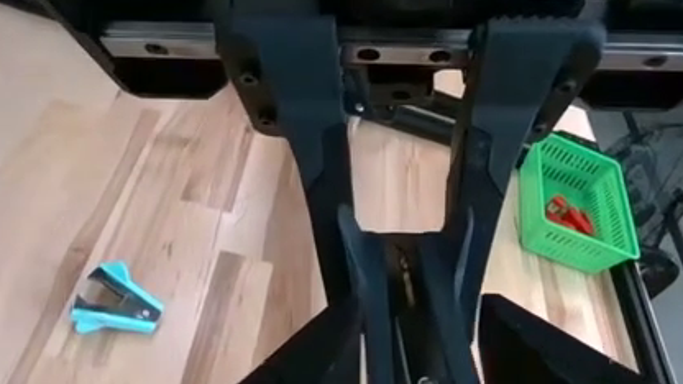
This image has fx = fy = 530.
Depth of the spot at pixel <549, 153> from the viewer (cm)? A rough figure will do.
62 centimeters

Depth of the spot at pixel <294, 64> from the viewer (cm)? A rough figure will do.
13 centimeters

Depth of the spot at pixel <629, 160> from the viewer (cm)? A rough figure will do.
150 centimeters

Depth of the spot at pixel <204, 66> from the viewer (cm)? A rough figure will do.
17 centimeters

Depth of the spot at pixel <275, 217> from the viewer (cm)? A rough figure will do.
47 centimeters

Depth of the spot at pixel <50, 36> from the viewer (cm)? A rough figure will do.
54 centimeters

